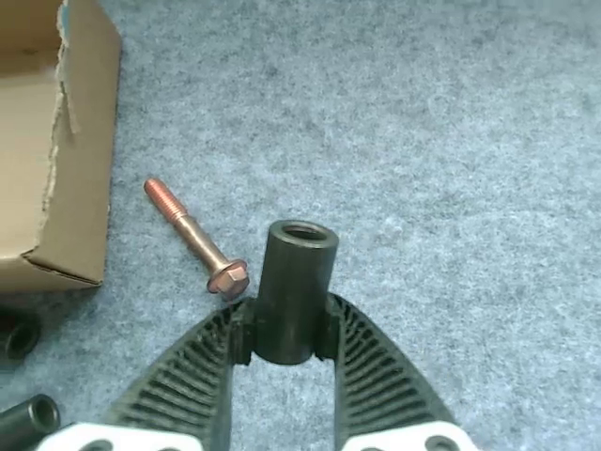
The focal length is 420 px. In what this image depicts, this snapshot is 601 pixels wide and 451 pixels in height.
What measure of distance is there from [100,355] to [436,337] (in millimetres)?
151

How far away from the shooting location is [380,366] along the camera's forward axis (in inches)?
3.75

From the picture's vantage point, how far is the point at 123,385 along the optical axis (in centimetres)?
18.9

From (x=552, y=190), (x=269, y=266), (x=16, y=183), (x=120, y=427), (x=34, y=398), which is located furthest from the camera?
(x=16, y=183)

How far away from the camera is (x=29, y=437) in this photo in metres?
0.172

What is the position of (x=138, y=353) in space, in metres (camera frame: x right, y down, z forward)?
(-0.078, 0.058, 0.193)

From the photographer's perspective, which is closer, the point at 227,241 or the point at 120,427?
the point at 120,427

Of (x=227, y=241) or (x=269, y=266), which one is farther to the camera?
(x=227, y=241)

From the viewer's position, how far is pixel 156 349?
0.193 metres

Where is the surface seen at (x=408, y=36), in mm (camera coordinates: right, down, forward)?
(54, -106, 238)

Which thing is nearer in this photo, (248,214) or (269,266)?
(269,266)

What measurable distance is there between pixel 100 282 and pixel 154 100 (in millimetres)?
104

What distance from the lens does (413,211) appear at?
205 millimetres

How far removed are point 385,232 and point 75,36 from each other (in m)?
0.170

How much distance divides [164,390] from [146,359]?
0.117 m

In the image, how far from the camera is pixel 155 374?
0.089 metres

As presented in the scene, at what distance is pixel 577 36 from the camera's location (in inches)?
9.05

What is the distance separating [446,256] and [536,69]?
0.116 m

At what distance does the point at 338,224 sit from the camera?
0.673 ft

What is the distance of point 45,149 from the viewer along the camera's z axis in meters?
0.230

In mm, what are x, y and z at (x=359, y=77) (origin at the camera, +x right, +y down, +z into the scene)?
(26, -81, 231)

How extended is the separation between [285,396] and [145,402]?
0.357ft

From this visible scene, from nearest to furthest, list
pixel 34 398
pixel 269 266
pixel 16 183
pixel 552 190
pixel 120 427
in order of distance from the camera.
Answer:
pixel 120 427
pixel 269 266
pixel 34 398
pixel 552 190
pixel 16 183
